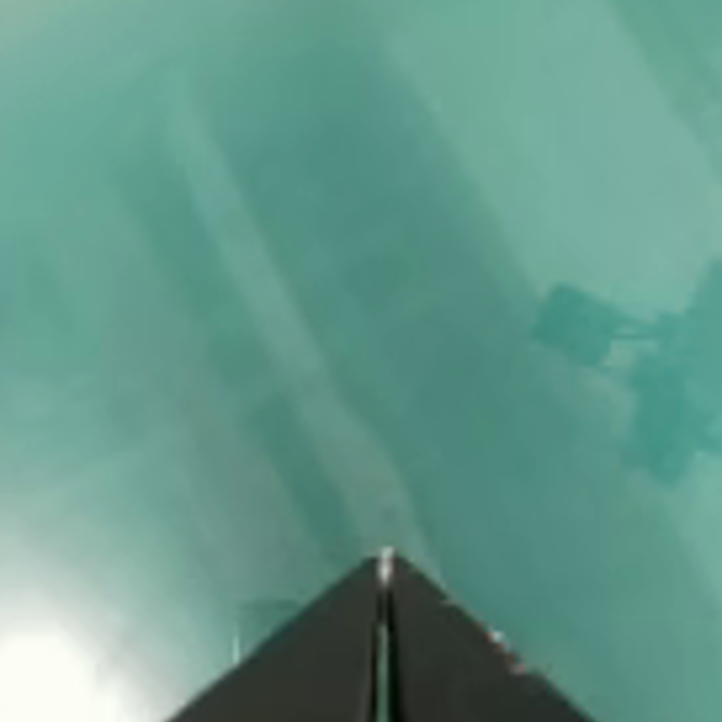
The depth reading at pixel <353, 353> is 45.8 centimetres.
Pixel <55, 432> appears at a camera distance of 45.5 centimetres.
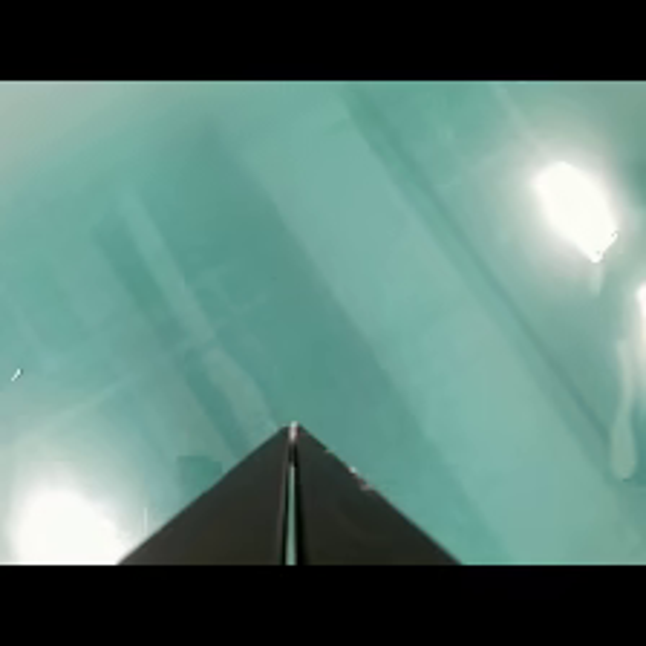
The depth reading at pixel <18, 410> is 43.8 centimetres.
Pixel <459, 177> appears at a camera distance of 49.2 centimetres.
